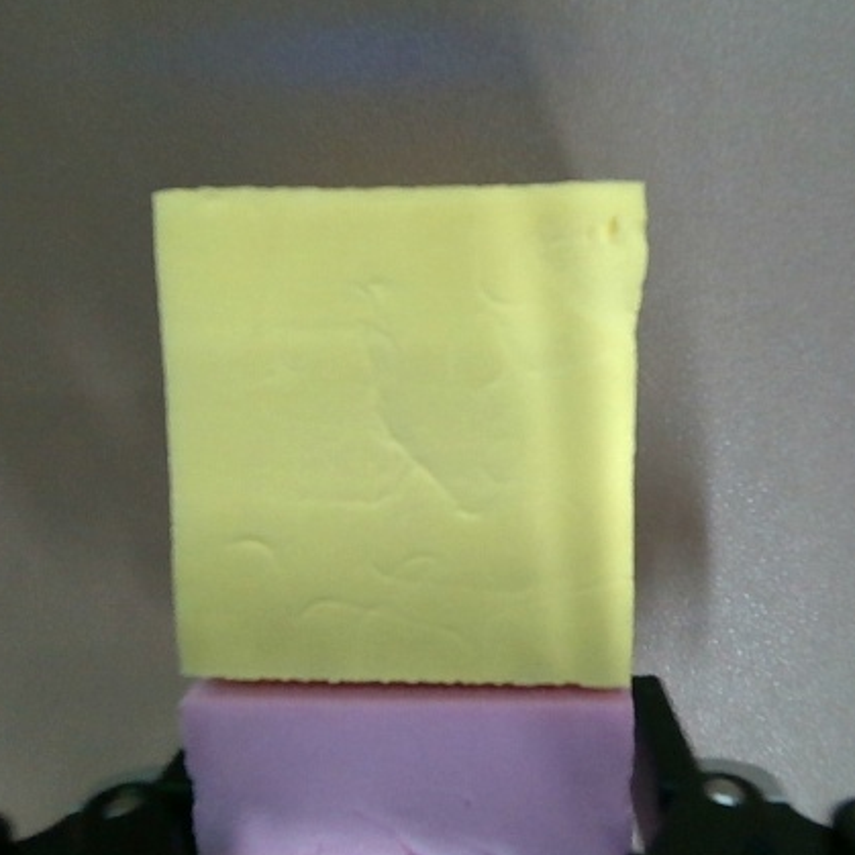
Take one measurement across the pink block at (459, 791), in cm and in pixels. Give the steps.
True size: about 6.0 cm
Edges: (194, 791), (629, 791)
Size in the image = 629 - 194 = 435 px
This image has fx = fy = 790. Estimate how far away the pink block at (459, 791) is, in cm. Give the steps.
Distance from the camera = focal length * true size / size in the image = 790 * 6.0 / 435 = 10.9 cm
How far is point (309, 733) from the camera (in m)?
0.107
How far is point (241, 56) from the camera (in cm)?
14.9
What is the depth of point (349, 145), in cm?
15.1
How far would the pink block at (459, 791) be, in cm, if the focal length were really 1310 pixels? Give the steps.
Distance from the camera = focal length * true size / size in the image = 1310 * 6.0 / 435 = 18.1 cm
